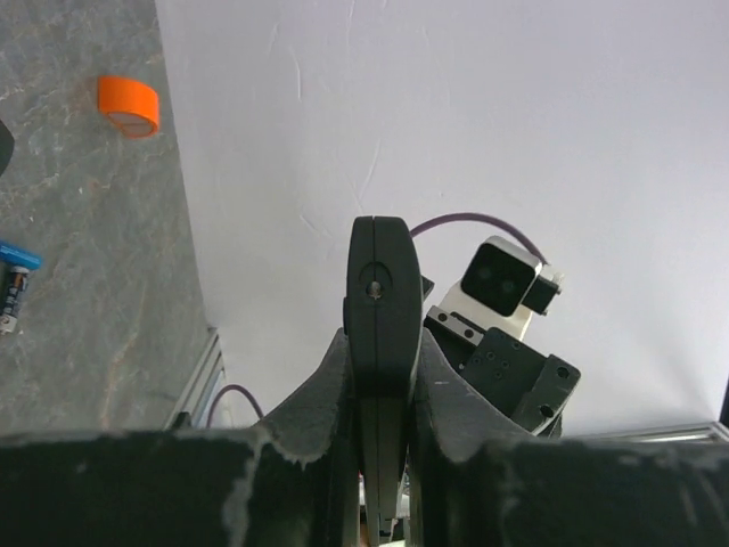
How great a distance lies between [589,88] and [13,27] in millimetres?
683

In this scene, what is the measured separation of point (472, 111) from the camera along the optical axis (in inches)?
27.96

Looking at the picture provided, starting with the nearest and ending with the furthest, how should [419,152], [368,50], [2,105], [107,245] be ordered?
[2,105]
[107,245]
[368,50]
[419,152]

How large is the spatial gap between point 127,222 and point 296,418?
0.467m

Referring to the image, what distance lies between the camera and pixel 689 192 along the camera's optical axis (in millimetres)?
765

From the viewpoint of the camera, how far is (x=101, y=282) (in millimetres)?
431

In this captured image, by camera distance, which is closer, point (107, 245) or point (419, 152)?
point (107, 245)

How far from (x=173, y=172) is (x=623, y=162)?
0.657 m

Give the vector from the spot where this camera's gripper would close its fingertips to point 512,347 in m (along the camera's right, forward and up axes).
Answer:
(0.085, 0.151, -0.027)

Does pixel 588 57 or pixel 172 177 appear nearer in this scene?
pixel 172 177

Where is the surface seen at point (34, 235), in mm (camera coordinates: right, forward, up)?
(-221, 341, 26)

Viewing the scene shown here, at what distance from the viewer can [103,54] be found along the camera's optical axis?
0.459 m

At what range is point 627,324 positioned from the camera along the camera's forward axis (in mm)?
839

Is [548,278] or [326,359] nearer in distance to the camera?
[326,359]

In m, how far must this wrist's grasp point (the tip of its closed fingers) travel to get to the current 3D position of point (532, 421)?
0.147

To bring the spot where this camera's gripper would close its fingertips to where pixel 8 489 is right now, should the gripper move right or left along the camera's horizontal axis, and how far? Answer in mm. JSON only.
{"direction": "left", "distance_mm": 30}

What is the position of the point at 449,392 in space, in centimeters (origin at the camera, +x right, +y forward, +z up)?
(1.6, 9.2, -2.3)

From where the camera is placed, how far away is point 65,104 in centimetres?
38.9

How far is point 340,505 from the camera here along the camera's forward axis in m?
0.066

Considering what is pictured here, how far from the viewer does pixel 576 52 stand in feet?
2.259

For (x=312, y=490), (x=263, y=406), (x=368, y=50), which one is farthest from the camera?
(x=263, y=406)

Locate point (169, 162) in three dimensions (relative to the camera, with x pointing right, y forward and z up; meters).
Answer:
(-0.241, 0.624, 0.138)

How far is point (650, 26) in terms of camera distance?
67.9cm

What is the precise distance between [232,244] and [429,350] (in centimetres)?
67.0

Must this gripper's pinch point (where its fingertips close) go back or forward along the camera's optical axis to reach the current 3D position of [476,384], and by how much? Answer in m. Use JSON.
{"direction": "forward", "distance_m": 0.138}

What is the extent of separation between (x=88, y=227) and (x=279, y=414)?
1.296 feet

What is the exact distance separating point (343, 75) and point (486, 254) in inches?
18.15
